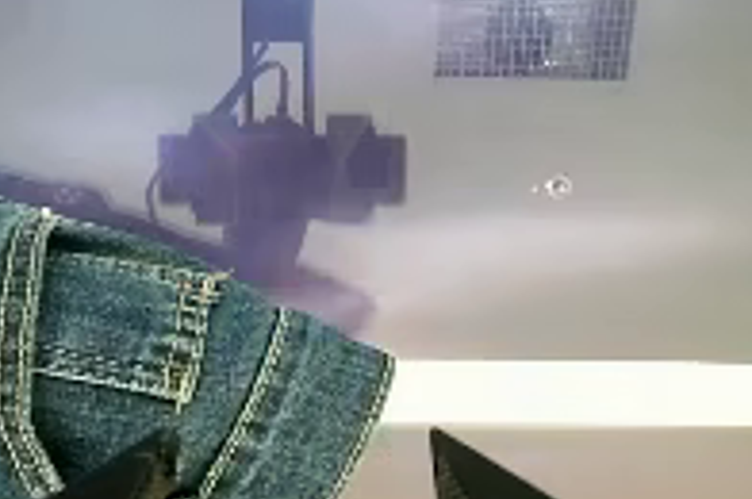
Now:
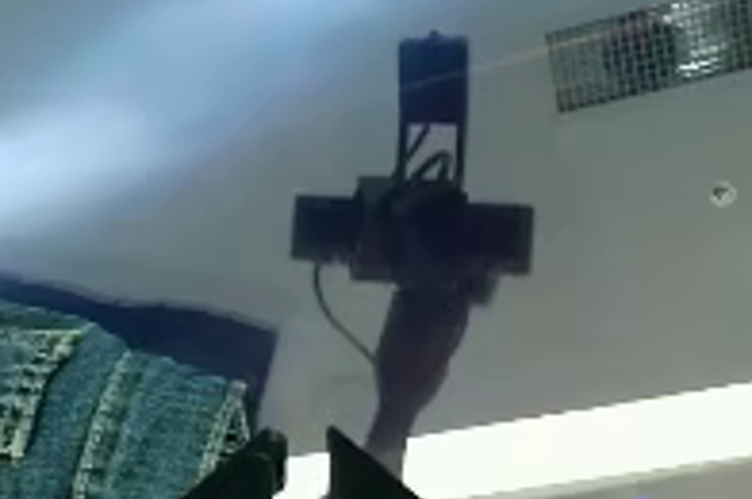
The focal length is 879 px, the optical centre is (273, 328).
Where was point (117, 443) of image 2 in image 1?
[282, 398]
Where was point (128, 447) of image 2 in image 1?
[292, 404]
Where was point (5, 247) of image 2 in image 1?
[98, 150]
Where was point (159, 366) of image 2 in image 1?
[319, 324]
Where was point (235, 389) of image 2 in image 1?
[390, 356]
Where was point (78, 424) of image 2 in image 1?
[244, 374]
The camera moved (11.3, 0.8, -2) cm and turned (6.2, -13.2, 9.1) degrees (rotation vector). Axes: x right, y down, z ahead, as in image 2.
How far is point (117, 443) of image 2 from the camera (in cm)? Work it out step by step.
In image 1: (282, 398)
Lens distortion: small
Without the rotation = (282, 398) rotated by (-6.2, 13.2, -9.1) degrees = (509, 480)
Disparity in x = 509 - 117 = 392 px
Pixels from centre = 509 - 273 = 236 px
Depth = (focal length * move right - pixels from centre * move ahead) / disparity = (879 * 11.3 - 236 * (-2)) / 392 = (9932.7 - (-472)) / 392 = 10404.7 / 392 = 26.5 cm
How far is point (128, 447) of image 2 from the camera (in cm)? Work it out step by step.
In image 1: (292, 404)
Lens distortion: small
Without the rotation = (292, 404) rotated by (-6.2, 13.2, -9.1) degrees = (521, 485)
Disparity in x = 521 - 128 = 393 px
Pixels from centre = 521 - 273 = 248 px
Depth = (focal length * move right - pixels from centre * move ahead) / disparity = (879 * 11.3 - 248 * (-2)) / 393 = (9932.7 - (-496)) / 393 = 10428.7 / 393 = 26.5 cm
